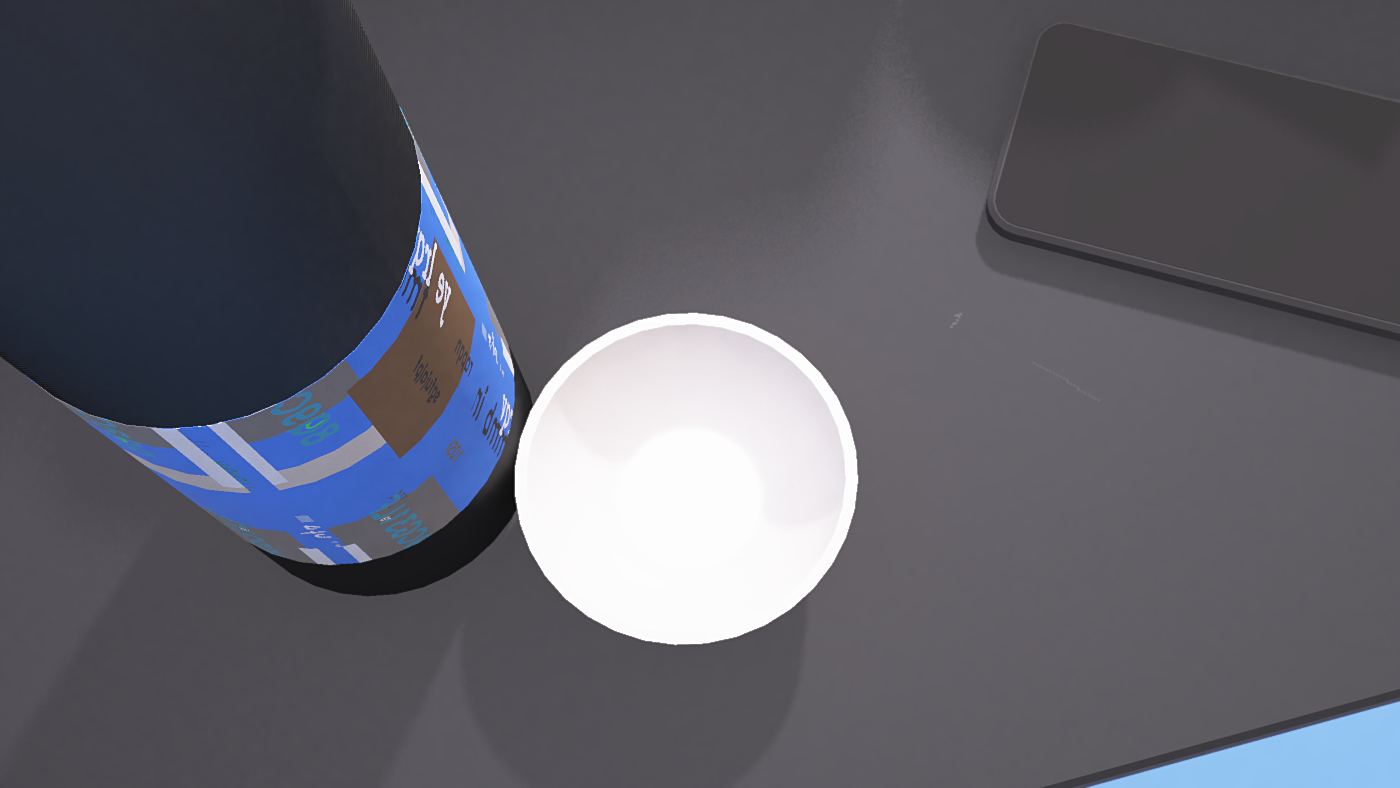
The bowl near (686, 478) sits 452 mm from the camera.
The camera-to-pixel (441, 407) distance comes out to 361 mm.
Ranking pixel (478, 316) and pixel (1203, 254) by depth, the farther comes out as pixel (1203, 254).
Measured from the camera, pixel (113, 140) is 222 mm away.
